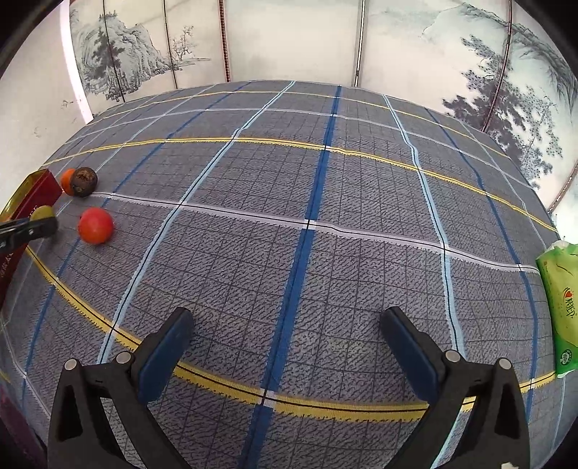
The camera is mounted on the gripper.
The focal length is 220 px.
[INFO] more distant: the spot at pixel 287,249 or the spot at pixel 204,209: the spot at pixel 204,209
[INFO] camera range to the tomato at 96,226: 0.127 metres
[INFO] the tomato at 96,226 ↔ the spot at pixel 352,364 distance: 0.200 metres
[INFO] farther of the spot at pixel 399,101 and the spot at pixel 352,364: the spot at pixel 399,101
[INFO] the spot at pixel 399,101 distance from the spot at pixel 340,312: 0.491 metres
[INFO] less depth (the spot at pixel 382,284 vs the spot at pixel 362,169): the spot at pixel 382,284
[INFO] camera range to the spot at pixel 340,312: 0.113 metres
